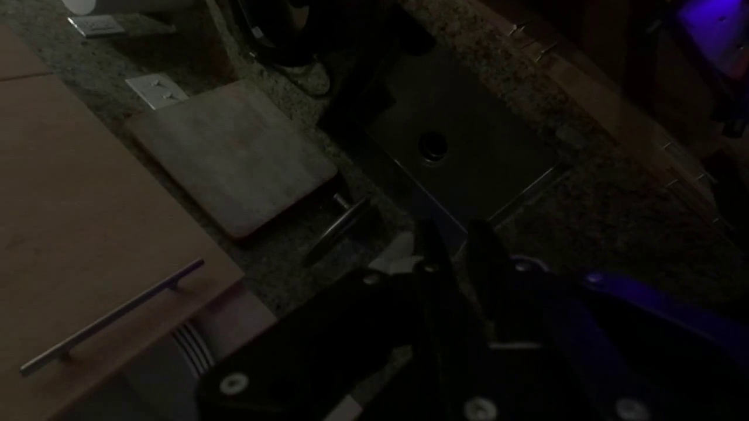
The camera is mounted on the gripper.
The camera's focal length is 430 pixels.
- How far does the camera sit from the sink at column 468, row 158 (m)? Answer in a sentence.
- The camera sees the sink at column 468, row 158 at a depth of 1.15 meters.
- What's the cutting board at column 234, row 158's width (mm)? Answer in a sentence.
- Measured across, the cutting board at column 234, row 158 comes to 395 millimeters.
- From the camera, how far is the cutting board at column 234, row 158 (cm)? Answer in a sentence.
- The estimated depth of the cutting board at column 234, row 158 from the camera is 107 centimeters.
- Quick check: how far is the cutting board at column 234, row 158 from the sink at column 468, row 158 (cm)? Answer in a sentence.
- A straight line from the cutting board at column 234, row 158 to the sink at column 468, row 158 would be 61 centimeters long.
